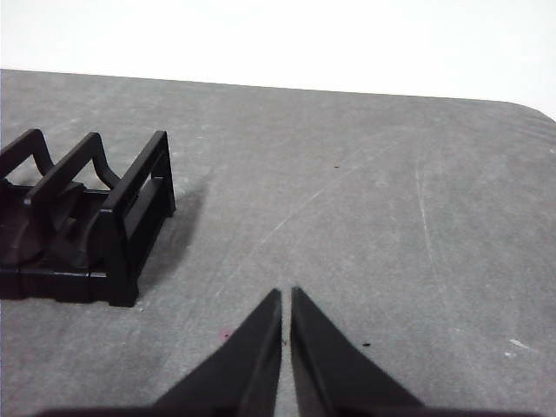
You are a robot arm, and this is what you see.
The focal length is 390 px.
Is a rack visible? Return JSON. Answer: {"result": true}
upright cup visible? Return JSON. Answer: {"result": false}
